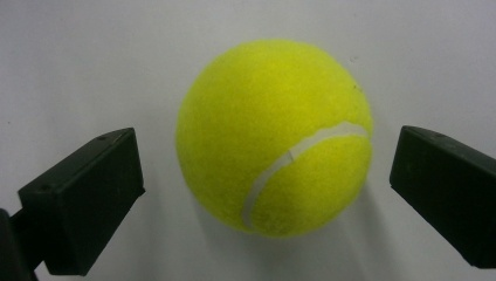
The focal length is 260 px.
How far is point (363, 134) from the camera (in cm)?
7.1
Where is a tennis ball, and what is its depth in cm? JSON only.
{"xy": [273, 136], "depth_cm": 6.1}
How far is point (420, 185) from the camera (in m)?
0.078
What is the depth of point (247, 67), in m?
0.068
